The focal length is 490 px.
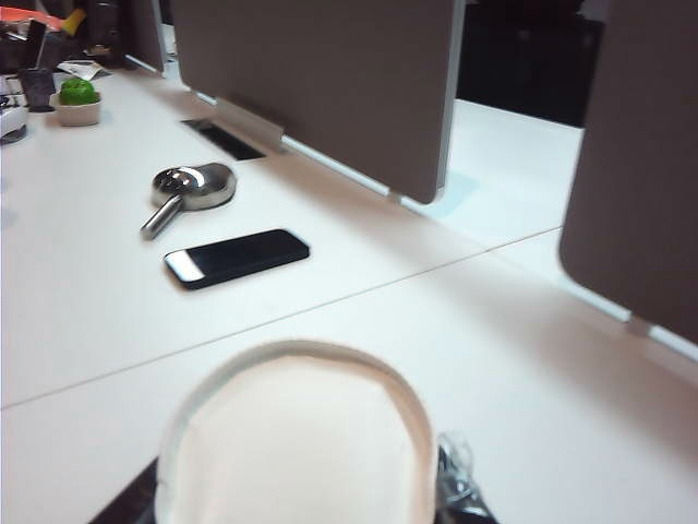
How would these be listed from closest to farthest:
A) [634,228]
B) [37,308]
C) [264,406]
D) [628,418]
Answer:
[264,406] → [628,418] → [634,228] → [37,308]

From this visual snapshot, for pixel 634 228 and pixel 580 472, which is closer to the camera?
pixel 580 472

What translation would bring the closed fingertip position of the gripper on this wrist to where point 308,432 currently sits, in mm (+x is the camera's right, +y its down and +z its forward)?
(0, -3, 1)

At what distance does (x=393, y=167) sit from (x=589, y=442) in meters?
0.48

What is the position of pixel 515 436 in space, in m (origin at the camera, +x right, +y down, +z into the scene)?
(0.122, 0.134, 0.381)

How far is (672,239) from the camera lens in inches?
17.35

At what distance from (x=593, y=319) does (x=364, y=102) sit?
17.94 inches

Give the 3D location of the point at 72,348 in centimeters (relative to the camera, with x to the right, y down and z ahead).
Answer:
(-25.9, 8.1, 45.7)

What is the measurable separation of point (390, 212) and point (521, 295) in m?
0.27

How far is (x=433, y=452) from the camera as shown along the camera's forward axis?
0.10 meters

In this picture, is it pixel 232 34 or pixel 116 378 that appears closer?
pixel 116 378

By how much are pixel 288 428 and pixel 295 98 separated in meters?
0.92

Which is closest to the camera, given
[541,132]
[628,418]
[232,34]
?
[628,418]

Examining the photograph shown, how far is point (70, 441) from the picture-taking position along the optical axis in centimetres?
36.4

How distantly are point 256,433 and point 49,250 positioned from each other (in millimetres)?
640

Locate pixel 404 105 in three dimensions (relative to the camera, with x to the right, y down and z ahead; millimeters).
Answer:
(68, -216, 694)

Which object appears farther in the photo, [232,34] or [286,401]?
[232,34]

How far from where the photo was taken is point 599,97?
0.46 meters

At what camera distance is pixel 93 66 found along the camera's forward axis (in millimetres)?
1734

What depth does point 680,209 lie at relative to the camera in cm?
42.8

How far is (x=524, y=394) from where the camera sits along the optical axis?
42.1cm

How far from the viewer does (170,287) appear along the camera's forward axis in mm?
554

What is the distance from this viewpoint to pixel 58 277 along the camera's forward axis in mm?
567

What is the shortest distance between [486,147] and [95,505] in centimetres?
98.4

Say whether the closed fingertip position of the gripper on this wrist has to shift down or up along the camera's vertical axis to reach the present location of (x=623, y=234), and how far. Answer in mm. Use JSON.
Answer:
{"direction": "up", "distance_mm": 62}

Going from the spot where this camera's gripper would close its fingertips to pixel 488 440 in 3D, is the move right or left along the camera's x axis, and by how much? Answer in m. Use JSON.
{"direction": "right", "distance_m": 0.109}

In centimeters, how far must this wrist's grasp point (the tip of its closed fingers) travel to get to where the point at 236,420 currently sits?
1.6
